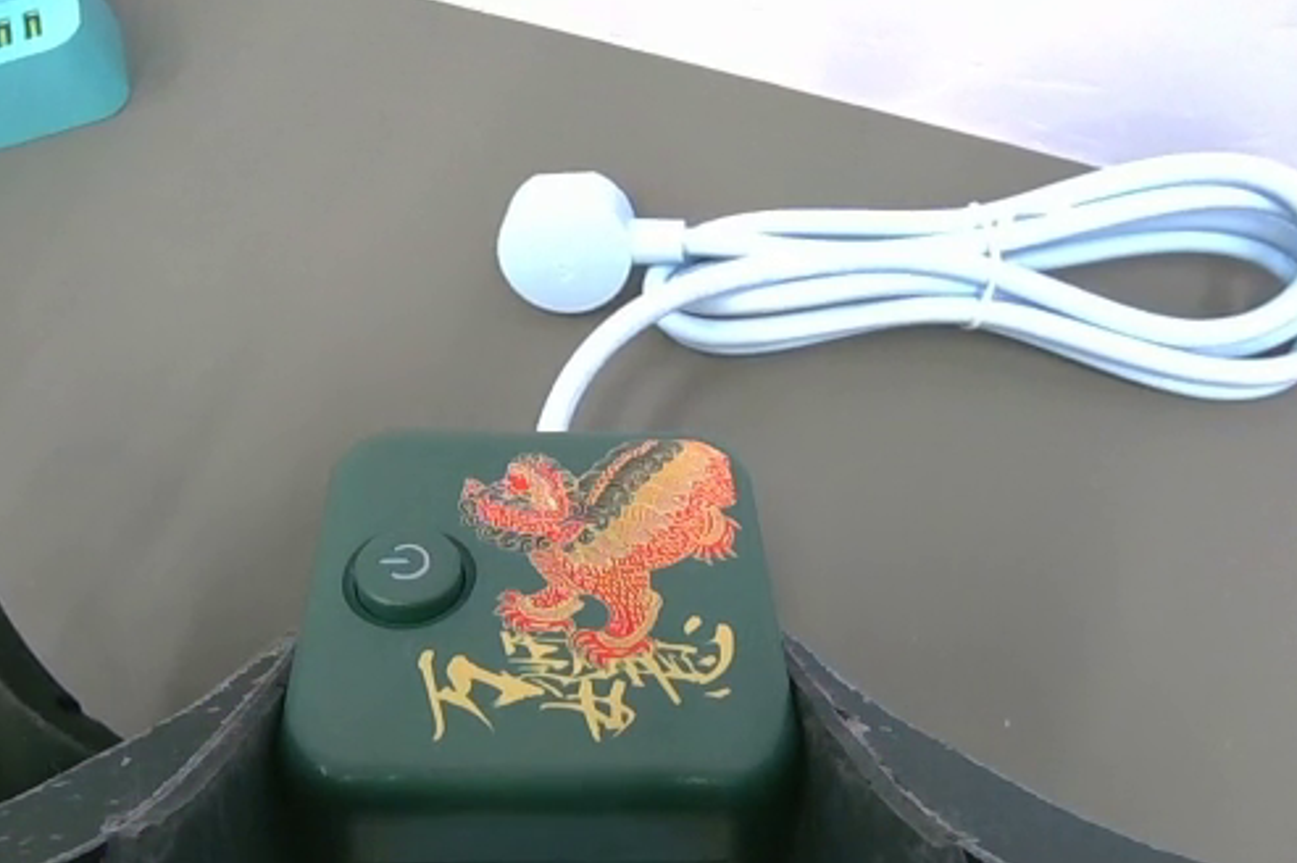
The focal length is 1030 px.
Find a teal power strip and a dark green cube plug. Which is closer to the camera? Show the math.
Teal power strip: pixel (22, 43), depth ~ 30.7 cm
Dark green cube plug: pixel (540, 727), depth ~ 10.8 cm
Compare the depths: 10.8 < 30.7
Closer to the camera: dark green cube plug
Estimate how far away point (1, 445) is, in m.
0.29
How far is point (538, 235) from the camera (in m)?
0.28
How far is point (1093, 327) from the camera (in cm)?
26.2
